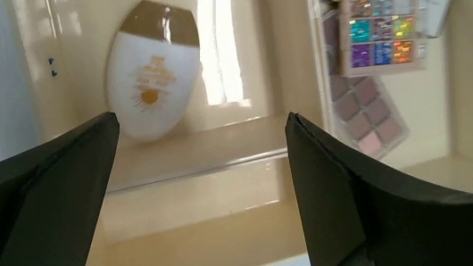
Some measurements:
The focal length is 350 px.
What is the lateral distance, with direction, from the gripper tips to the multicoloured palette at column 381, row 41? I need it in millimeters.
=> right 136
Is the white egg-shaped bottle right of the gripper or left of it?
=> left
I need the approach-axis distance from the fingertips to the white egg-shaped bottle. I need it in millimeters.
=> 86
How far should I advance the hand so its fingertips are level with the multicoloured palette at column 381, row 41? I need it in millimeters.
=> 117
